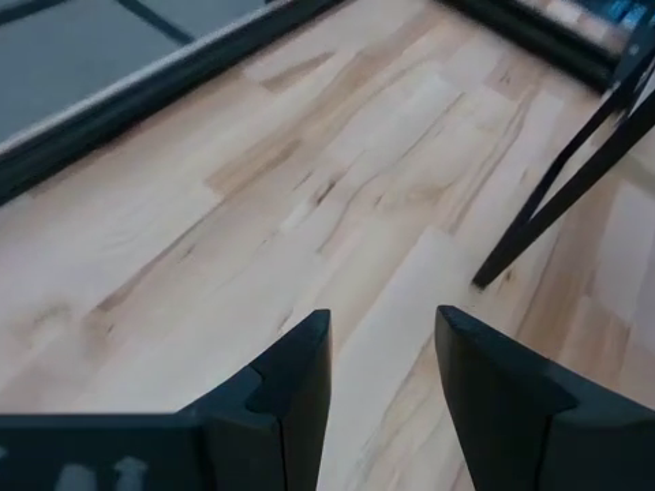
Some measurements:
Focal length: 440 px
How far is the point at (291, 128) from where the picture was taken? About 0.38 metres.
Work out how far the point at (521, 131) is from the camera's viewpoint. Around 0.45 metres.
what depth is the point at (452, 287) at The point at (452, 287) sits about 0.32 metres away.
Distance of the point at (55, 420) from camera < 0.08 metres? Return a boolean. true
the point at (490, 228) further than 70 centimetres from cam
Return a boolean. false
